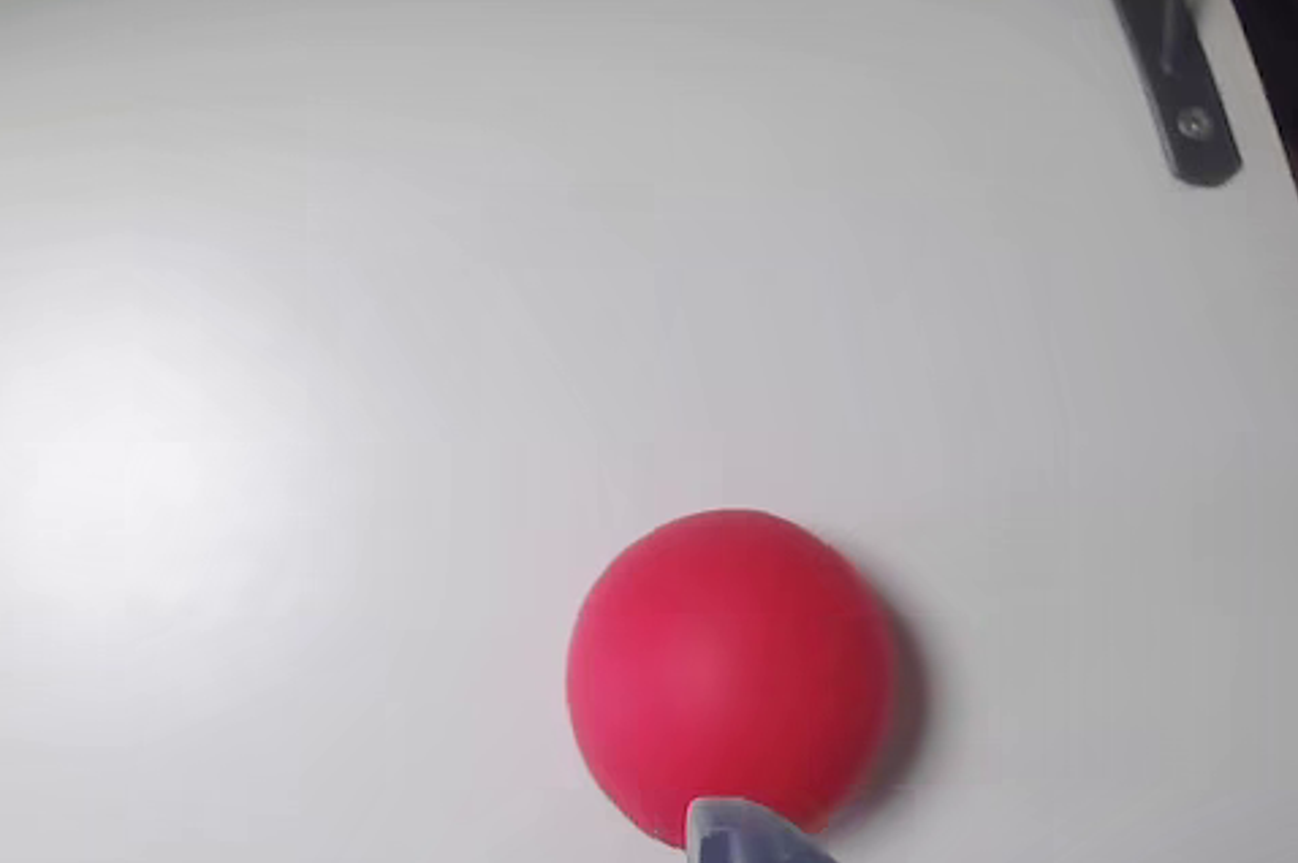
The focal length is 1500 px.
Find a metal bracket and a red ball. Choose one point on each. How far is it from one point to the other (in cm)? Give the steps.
Metal bracket: at (1169, 42), depth ≈ 30.4 cm
Red ball: at (729, 674), depth ≈ 24.8 cm
Gap across the image ≈ 17.9 cm
Depth gap = 30.4 − 24.8 = 5.6 cm
Distance = √(gap across the image² + depth gap²) = √(17.9² + 5.6²) = 18.8 cm
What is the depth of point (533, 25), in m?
0.314
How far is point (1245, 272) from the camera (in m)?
0.309
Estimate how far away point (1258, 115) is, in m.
0.314
